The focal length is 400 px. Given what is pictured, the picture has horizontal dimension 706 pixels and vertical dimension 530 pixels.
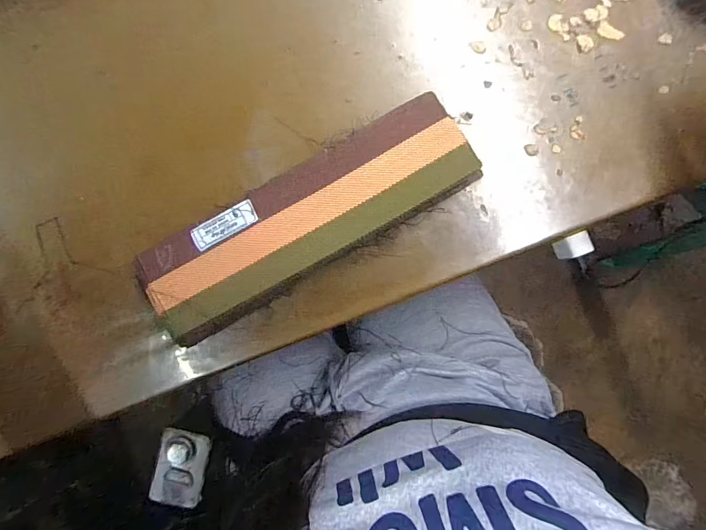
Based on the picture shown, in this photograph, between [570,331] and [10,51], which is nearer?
[10,51]

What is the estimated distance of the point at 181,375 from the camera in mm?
379

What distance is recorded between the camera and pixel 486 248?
37.0 cm

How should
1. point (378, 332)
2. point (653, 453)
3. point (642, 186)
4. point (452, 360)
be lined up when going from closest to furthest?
point (642, 186)
point (452, 360)
point (378, 332)
point (653, 453)

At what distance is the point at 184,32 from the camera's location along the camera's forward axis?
395 mm

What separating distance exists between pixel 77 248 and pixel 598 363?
123.7 centimetres

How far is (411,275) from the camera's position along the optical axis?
374 mm

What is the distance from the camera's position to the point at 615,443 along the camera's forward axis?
3.642 feet

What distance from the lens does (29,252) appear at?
0.387 metres

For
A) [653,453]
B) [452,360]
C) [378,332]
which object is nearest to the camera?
[452,360]

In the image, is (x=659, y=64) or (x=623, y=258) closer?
(x=659, y=64)

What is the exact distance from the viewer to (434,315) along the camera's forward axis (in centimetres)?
48.5

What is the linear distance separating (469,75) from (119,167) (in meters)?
0.343

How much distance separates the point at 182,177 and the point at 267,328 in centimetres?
16.9

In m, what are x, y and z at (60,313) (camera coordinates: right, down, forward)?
(-0.283, 0.047, 0.387)

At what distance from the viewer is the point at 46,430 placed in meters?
0.390

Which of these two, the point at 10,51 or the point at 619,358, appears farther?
the point at 619,358

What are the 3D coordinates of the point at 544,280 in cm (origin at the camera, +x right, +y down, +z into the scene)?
(51.9, 4.3, 109.6)

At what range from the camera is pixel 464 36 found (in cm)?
37.3

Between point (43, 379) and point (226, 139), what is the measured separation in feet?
0.972

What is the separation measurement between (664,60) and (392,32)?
0.813ft

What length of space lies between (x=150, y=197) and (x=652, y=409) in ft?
4.307

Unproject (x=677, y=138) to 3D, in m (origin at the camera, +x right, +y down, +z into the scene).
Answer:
(0.296, -0.115, 0.370)
